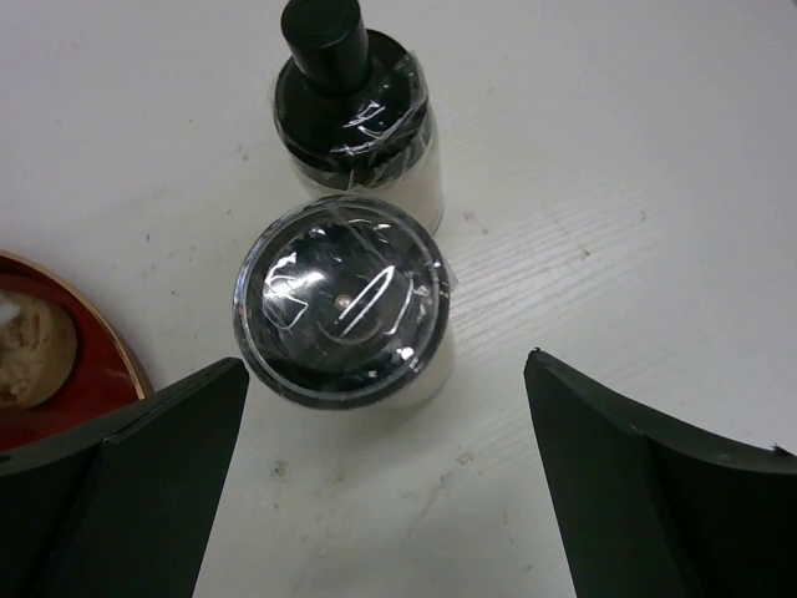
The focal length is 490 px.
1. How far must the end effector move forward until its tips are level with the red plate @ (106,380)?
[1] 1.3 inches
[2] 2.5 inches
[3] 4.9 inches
2
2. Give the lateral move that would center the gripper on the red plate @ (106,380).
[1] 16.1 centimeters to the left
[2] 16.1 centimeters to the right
1
